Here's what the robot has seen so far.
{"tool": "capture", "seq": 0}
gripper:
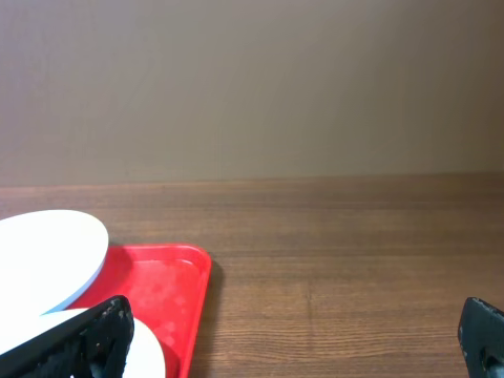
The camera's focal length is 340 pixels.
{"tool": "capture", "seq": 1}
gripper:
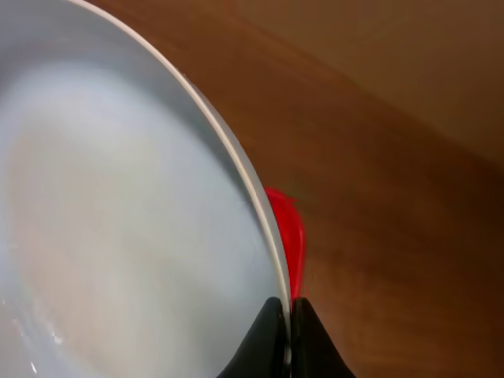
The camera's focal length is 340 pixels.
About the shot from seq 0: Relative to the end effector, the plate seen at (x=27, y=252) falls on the left.
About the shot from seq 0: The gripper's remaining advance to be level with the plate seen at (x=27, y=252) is 25.6 cm.
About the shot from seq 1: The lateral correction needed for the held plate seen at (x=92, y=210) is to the left.
